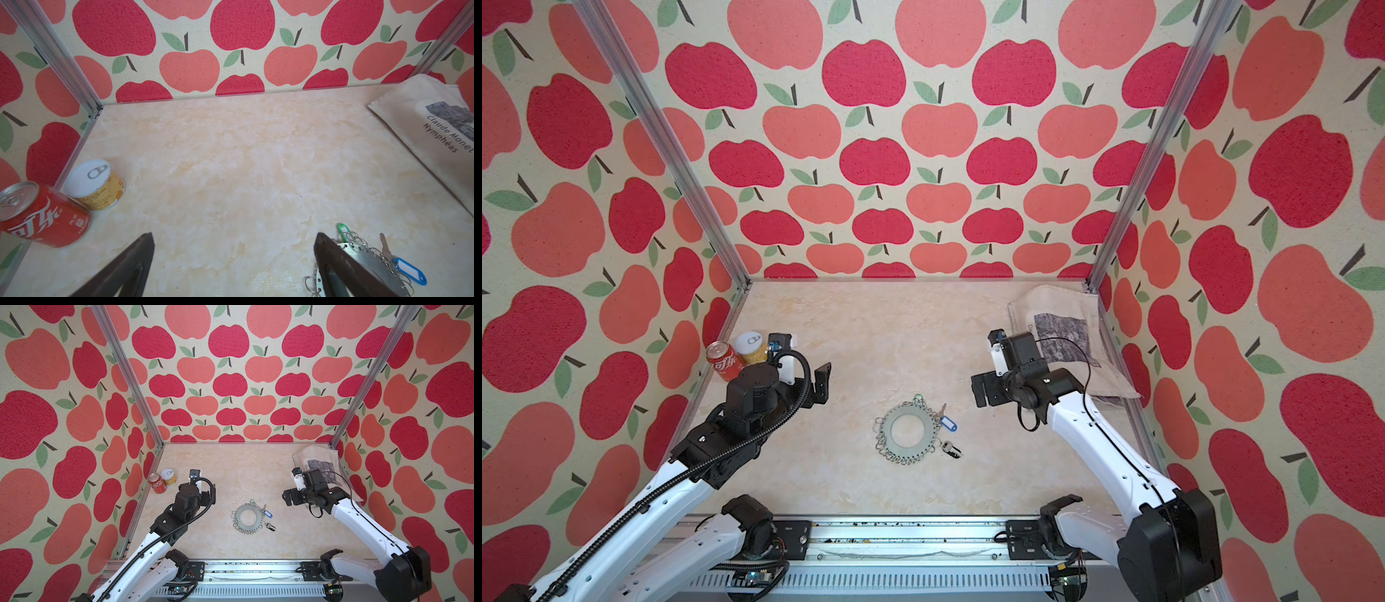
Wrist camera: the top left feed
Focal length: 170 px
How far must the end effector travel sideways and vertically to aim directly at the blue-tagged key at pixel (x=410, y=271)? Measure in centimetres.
right by 30 / down by 21
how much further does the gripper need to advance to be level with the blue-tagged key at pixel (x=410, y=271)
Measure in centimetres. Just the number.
10
